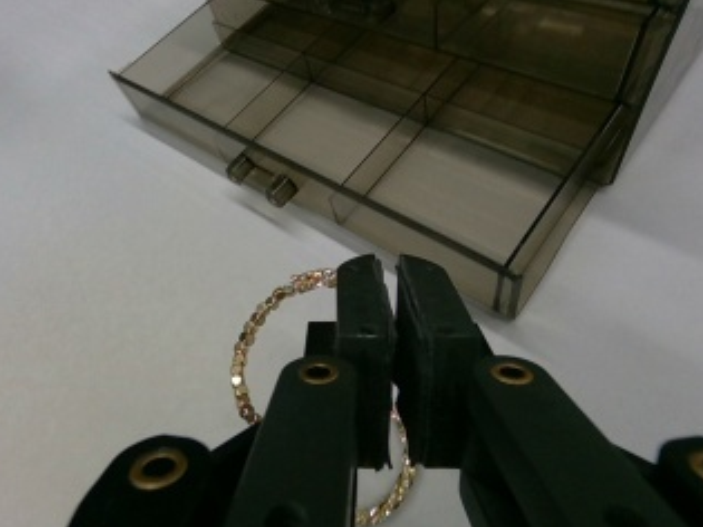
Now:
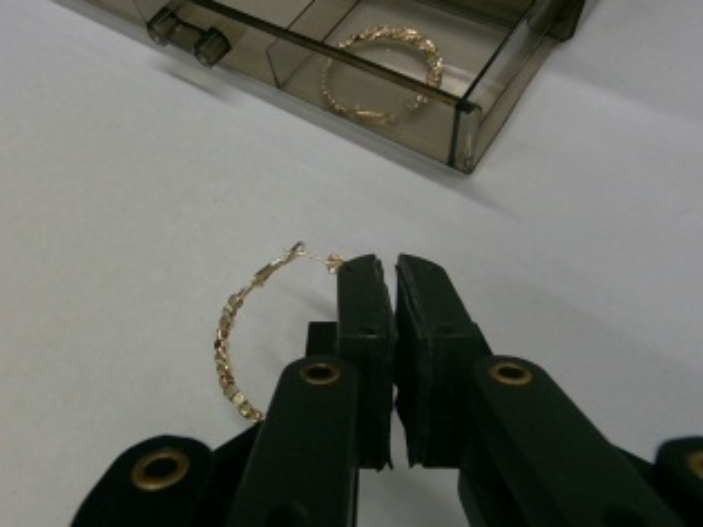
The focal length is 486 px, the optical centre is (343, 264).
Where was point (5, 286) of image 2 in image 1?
[95, 402]
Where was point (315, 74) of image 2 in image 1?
[371, 222]
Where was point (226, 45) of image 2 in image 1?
[294, 189]
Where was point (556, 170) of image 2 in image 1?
[597, 317]
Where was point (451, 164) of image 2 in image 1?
[496, 308]
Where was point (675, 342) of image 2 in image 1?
out of view
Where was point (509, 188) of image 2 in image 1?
[551, 334]
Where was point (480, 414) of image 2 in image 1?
on the gripper
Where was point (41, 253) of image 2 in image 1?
[126, 372]
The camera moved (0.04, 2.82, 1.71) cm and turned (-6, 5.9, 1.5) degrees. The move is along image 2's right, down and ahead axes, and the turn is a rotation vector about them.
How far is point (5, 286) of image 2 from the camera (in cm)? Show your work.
Same point in image 1: (95, 402)
Lens distortion: small
Without the rotation = (95, 402) rotated by (6, -5.9, -1.5) degrees = (39, 362)
Disparity in y = 362 - 286 = 76 px
Pixels from centre = 362 - 264 = 98 px
Depth = (focal length * move down - pixels from centre * move ahead) / disparity = (486 * 2.82 - 98 * 1.71) / 76 = (1370.52 - 167.58) / 76 = 1202.94 / 76 = 15.8 cm
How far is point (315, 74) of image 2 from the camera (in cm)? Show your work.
Same point in image 1: (371, 222)
Lens distortion: small
Without the rotation = (371, 222) rotated by (6, -5.9, -1.5) degrees = (319, 170)
Disparity in y = 170 - 74 = 96 px
Pixels from centre = 170 - 264 = -94 px
Depth = (focal length * move down - pixels from centre * move ahead) / disparity = (486 * 2.82 - (-94) * 1.71) / 96 = (1370.52 - (-160.74)) / 96 = 1531.26 / 96 = 16.0 cm
